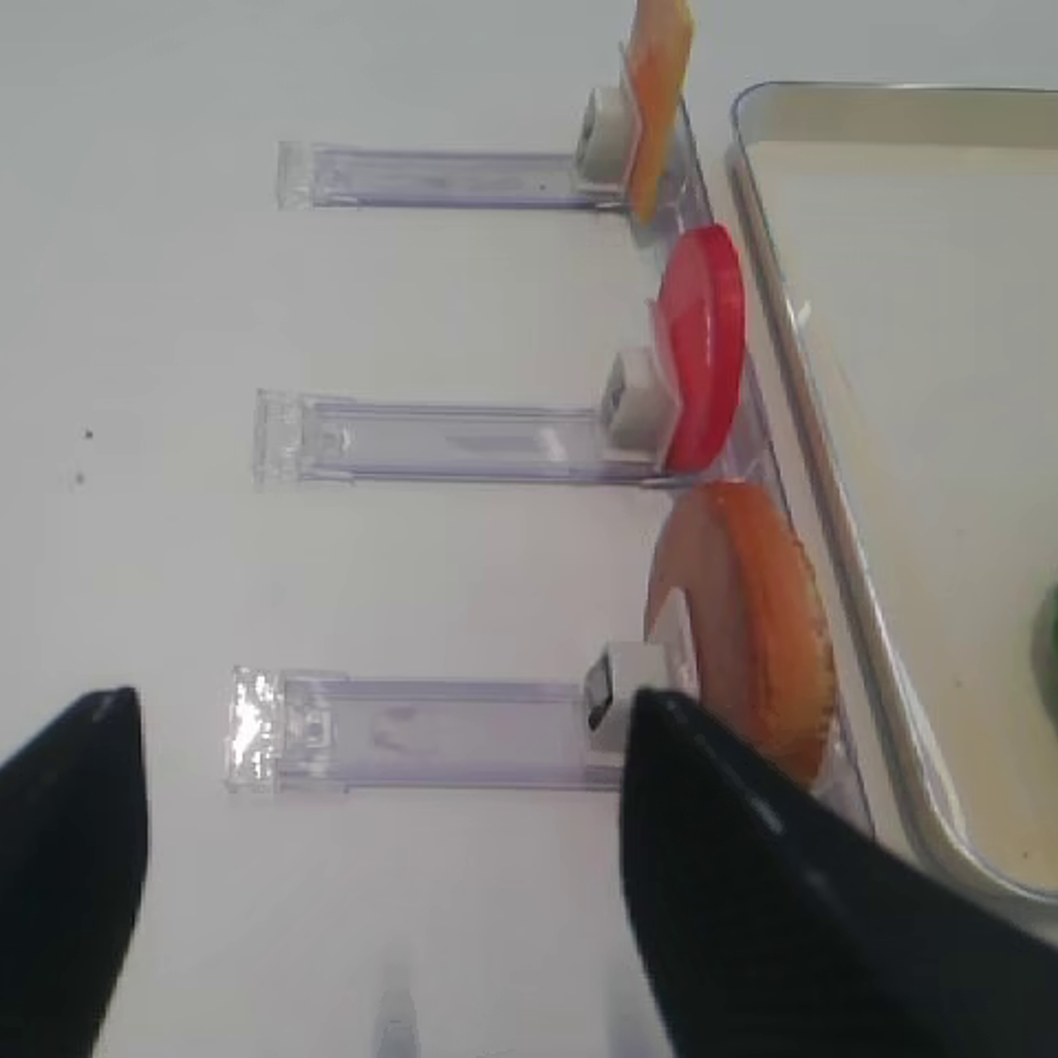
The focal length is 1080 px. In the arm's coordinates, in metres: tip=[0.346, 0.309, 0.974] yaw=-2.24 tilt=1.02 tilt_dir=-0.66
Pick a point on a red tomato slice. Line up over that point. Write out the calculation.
Red tomato slice: at (704, 351)
Spot straight below the gripper: (390, 1030)
Offset right in the picture ≈ 0.092 m
Offset up in the picture ≈ 0.164 m
Picture right, in the arm's axes = (cos(yaw), sin(yaw)) = (cos(-2.24), sin(-2.24)) = (-0.620, -0.784)
Picture up, in the arm's axes = (-sin(yaw), cos(yaw)) = (0.784, -0.620)
Move = offset right · picture right + offset up · picture up = 0.092 · (-0.620, -0.784) + 0.164 · (0.784, -0.620) = (0.072, -0.174) m
New position = tip + move = (0.346, 0.309) + (0.072, -0.174) = (0.418, 0.135) m
Length of the move = √(0.072² + (-0.174)²) = 0.188 m
Lined up to begin with (within 0.02 m)? 0.188 ≥ 0.02, so no
